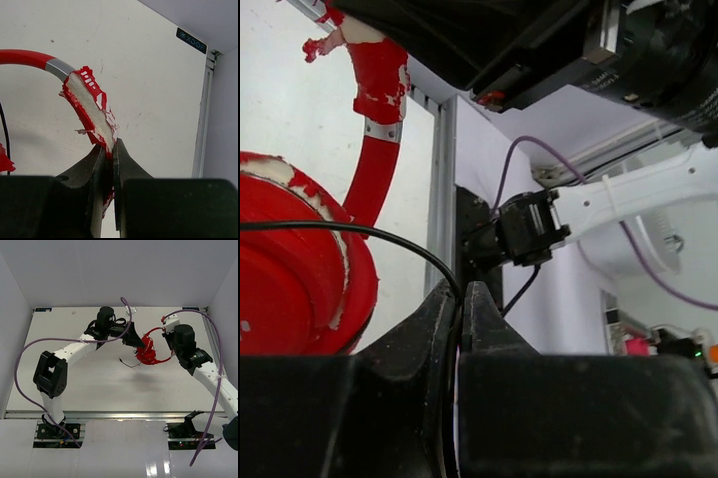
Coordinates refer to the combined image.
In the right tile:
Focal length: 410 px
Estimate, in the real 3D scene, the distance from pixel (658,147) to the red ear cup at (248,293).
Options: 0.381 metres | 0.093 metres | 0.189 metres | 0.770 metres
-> 0.770 metres
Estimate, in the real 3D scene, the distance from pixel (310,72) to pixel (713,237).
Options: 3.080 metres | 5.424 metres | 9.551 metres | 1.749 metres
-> 1.749 metres
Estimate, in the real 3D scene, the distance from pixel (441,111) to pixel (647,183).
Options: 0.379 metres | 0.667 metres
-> 0.379 metres
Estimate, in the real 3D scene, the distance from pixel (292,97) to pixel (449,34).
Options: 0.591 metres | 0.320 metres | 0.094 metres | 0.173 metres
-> 0.320 metres
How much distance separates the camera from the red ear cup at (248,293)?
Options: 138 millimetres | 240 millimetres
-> 138 millimetres
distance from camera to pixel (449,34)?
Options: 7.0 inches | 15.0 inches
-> 7.0 inches
